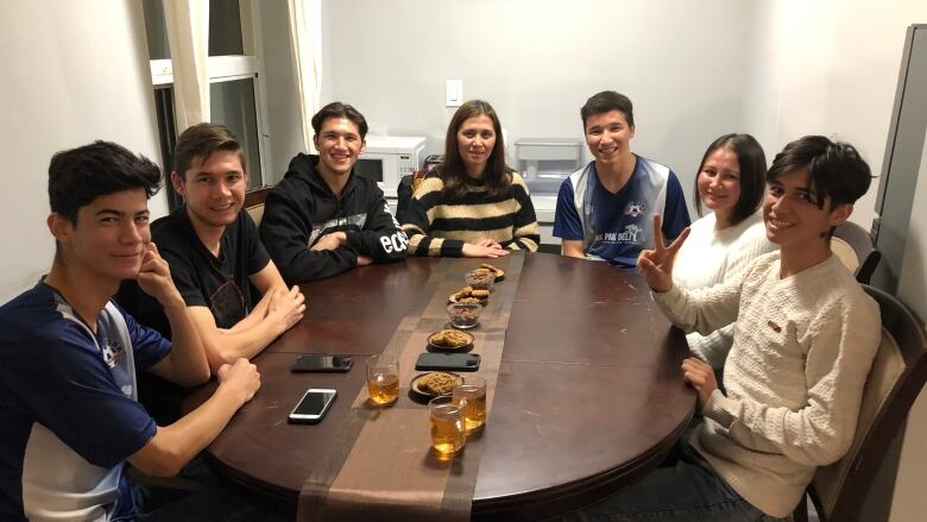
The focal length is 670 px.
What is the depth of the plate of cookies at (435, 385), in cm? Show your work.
Edges: (409, 393), (462, 376)
Physical span across the view ≈ 11.6 cm
Span in pixels = √((462 − 409)² + (393 − 376)²) = 56 px
Depth = focal length × physical span / span in pixels = 670 × 11.6 / 56 = 138.8 cm
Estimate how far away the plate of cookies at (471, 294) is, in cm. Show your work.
Edges: (450, 295), (489, 295)
Physical span across the view ≈ 11.5 cm
Span in pixels = 489 − 450 = 39 px
Depth = focal length × physical span / span in pixels = 670 × 11.5 / 39 = 197.6 cm
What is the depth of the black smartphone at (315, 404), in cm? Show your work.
Edges: (287, 421), (337, 390)
Physical span across the view ≈ 11.5 cm
Span in pixels = √((337 − 287)² + (421 − 390)²) = 59 px
Depth = focal length × physical span / span in pixels = 670 × 11.5 / 59 = 130.6 cm
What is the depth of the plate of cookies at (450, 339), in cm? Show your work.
Edges: (427, 340), (474, 340)
Physical span across the view ≈ 11.2 cm
Span in pixels = 474 − 427 = 47 px
Depth = focal length × physical span / span in pixels = 670 × 11.2 / 47 = 159.7 cm
